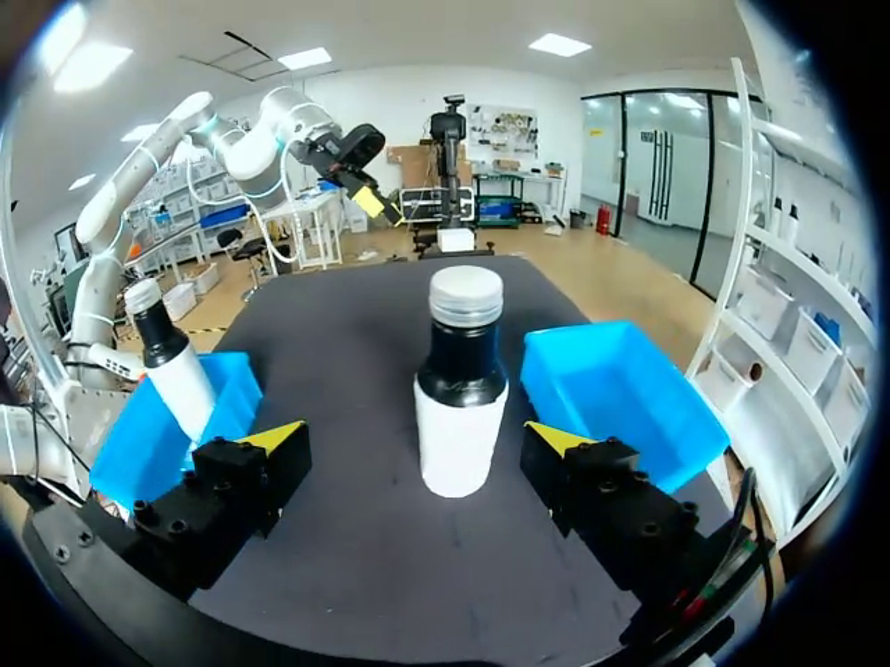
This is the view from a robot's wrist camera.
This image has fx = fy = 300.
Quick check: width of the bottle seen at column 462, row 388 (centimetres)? 5.8cm.
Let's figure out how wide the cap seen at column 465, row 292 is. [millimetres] 38mm.
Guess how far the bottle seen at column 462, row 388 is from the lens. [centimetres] 16.8cm.
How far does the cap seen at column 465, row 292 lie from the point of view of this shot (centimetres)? 14.7cm.
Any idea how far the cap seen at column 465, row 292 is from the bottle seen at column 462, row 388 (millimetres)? 57mm.
